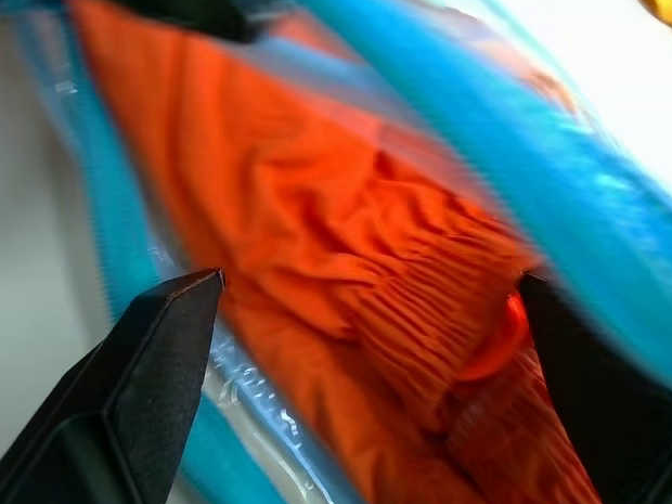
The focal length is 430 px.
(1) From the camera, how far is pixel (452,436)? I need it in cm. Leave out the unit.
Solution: 10.0
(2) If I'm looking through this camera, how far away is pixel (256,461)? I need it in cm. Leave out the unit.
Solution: 9.6
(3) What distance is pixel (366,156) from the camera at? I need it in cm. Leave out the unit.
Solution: 12.2
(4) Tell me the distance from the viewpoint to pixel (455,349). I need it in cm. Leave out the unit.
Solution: 10.0
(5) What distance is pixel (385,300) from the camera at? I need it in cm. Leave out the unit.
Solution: 10.6
